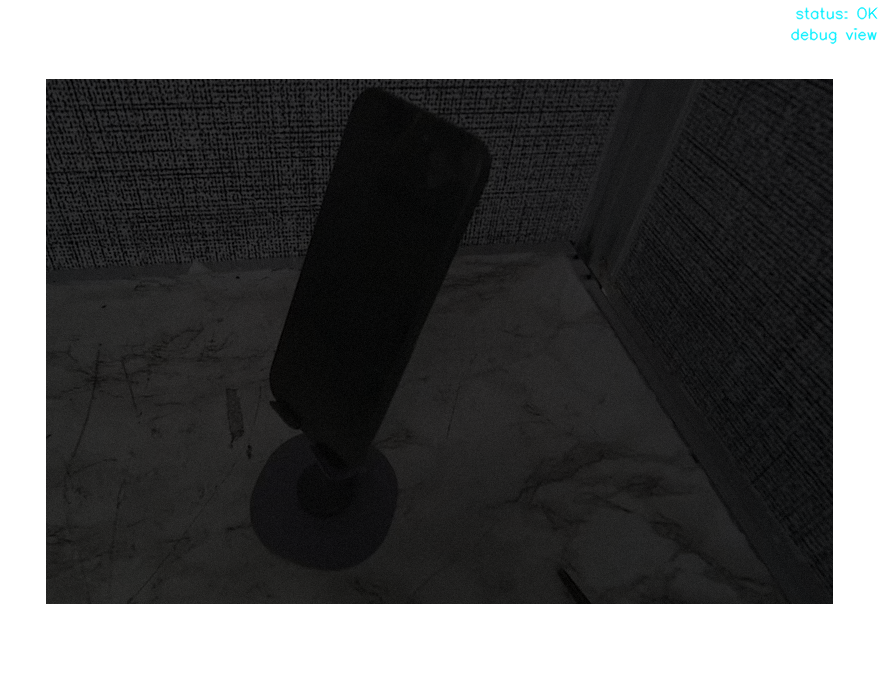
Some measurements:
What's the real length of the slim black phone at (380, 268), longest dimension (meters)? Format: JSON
{"answer_m": 0.145}

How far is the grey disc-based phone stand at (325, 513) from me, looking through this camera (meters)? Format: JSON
{"answer_m": 0.283}

